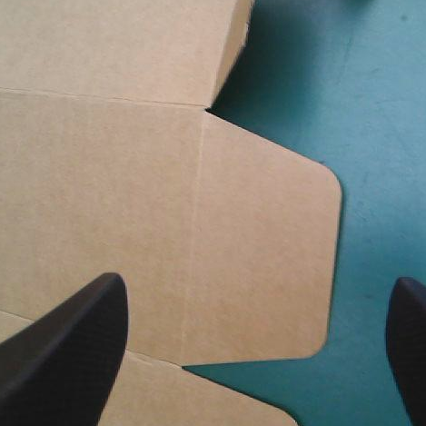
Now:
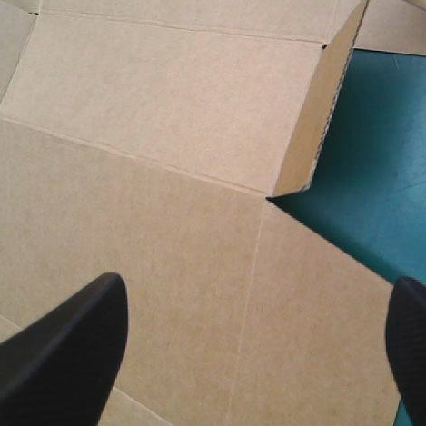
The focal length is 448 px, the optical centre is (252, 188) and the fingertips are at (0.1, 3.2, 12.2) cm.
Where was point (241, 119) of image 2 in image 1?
[175, 51]
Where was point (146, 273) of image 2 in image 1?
[94, 205]
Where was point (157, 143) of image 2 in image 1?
[97, 81]
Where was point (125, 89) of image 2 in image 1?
[61, 41]
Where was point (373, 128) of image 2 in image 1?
[288, 47]
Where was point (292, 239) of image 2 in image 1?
[232, 140]
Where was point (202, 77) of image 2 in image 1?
[135, 23]
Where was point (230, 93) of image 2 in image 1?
[163, 32]
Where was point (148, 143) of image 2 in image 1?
[88, 82]
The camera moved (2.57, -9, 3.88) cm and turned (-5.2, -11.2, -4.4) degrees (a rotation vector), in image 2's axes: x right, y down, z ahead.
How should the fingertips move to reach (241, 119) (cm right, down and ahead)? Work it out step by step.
In image 1: (175, 51)
Lens distortion: small
With the camera's turn undone = (175, 51) rotated by (5.2, 11.2, 4.4) degrees = (275, 5)
Shift in y = 5 - 119 = -114 px
Pixels from centre = 5 - 188 = -183 px
Depth = (focal length · move down - pixels from centre · move ahead) / shift = (448 · (-9) - (-183) · 3.88) / (-114) = (-4032 - (-710.04)) / (-114) = -3321.96 / (-114) = 29.1 cm
Right of the camera = (x - centre x) · depth / focal length = (241 - 252) · 29.1 / 448 = -0.7 cm
Down from the camera = (y - centre y) · depth / focal length = (119 - 188) · 29.1 / 448 = -4.5 cm
Offset = (right, down, depth) - fingertips = (-0.7, -4.5, 29.1) - (0.1, 3.2, 12.2) = (-0.8, -7.7, 16.9) cm
Would the fingertips close on that exact spot? no
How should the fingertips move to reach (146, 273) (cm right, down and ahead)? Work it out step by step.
In image 1: (94, 205)
Lens distortion: small
With the camera's turn undone = (94, 205) rotated by (5.2, 11.2, 4.4) degrees = (188, 156)
Shift in y = 156 - 273 = -117 px
Pixels from centre = 156 - 188 = -32 px
Depth = (focal length · move down - pixels from centre · move ahead) / shift = (448 · (-9) - (-32) · 3.88) / (-117) = (-4032 - (-124.16)) / (-117) = -3907.84 / (-117) = 33.4 cm
Right of the camera = (x - centre x) · depth / focal length = (146 - 252) · 33.4 / 448 = -7.9 cm
Down from the camera = (y - centre y) · depth / focal length = (273 - 188) · 33.4 / 448 = 6.3 cm
Offset = (right, down, depth) - fingertips = (-7.9, 6.3, 33.4) - (0.1, 3.2, 12.2) = (-8.0, 3.1, 21.2) cm
Would the fingertips close on that exact spot? no
